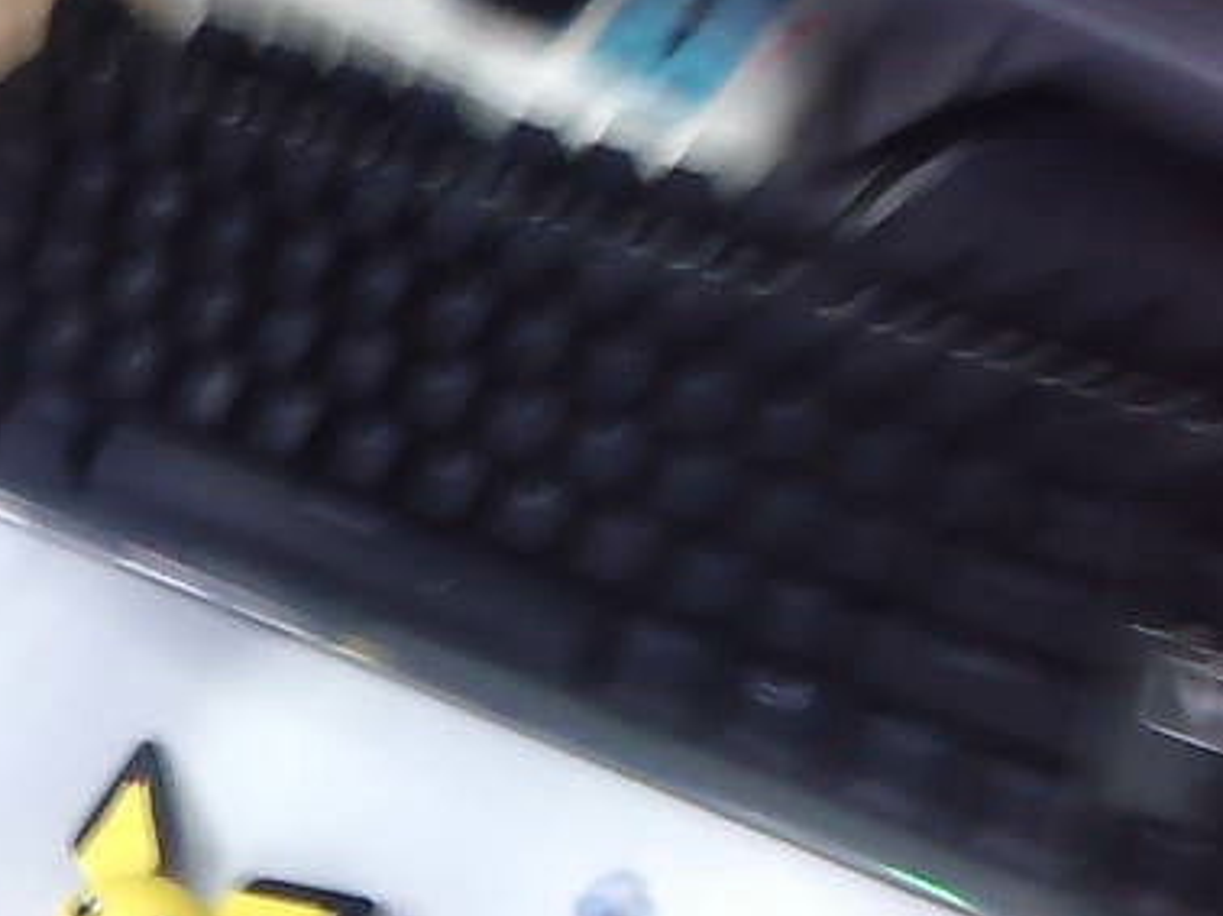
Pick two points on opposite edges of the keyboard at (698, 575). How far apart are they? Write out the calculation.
True size ≈ 12.9 cm
Endpoints: (620, 765), (844, 227)
Size in the image = √((844 − 620)² + (765 − 227)²) = 583 px
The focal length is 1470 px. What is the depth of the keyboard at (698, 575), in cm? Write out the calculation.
Distance = focal length × true size / size in the image = 1470 × 12.9 / 583 = 32.5 cm
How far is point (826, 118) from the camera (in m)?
0.361
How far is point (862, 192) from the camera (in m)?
0.339
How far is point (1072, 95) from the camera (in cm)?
35.2
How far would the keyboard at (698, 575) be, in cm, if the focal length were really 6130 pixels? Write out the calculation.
Distance = focal length × true size / size in the image = 6130 × 12.9 / 583 = 135.6 cm
